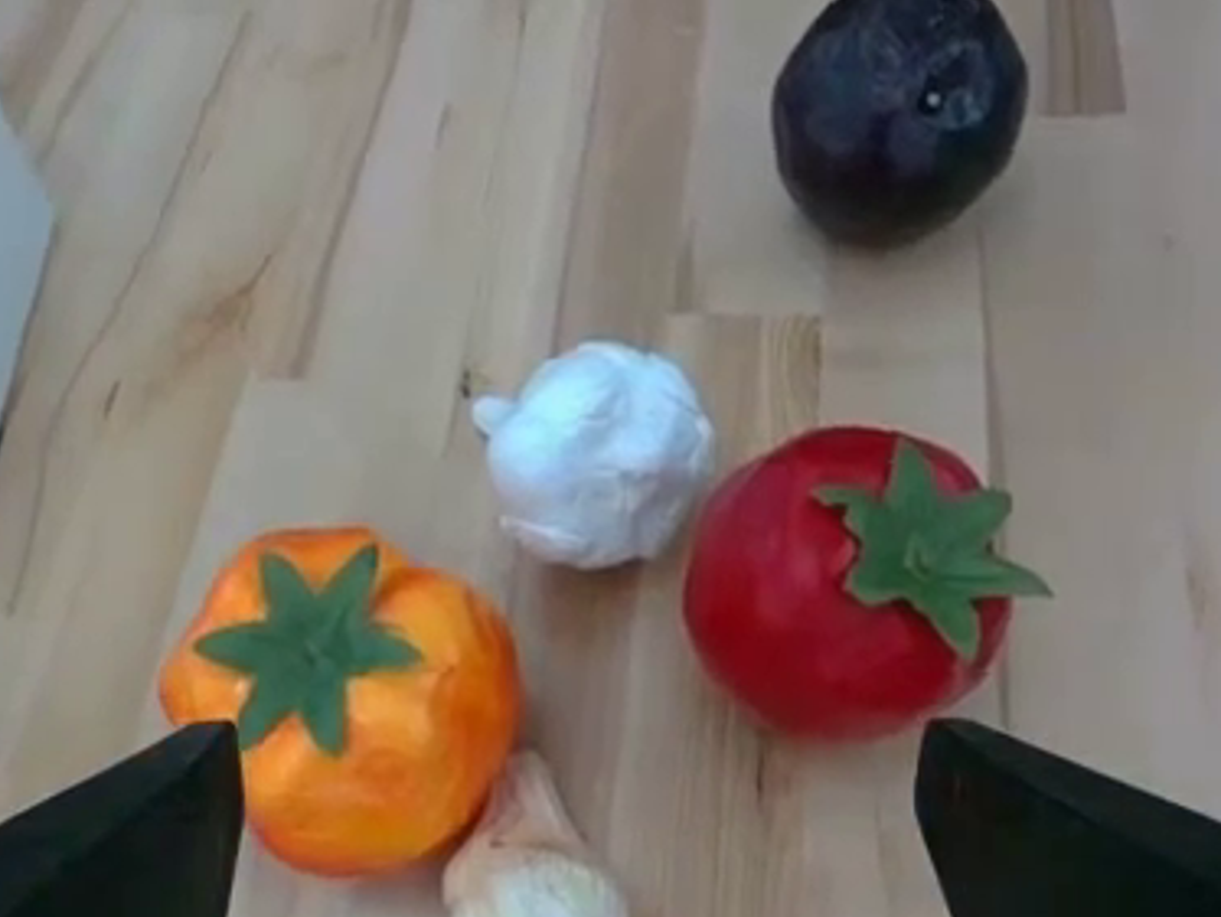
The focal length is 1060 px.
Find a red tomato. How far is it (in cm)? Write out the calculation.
Position in the image: (850, 582)
Edges: (699, 656), (1006, 503)
Span in the image = sqrt((1006 - 699)^2 + (656 - 503)^2) = 343 px
True span: about 6.8 cm
Distance from the camera = focal length * true span / span in the image = 1060 * 6.8 / 343 = 21.0 cm
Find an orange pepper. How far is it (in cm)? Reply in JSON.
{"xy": [344, 699], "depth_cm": 21.5}
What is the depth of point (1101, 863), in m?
0.079
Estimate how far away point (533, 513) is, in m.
0.252
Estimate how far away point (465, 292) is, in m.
0.337
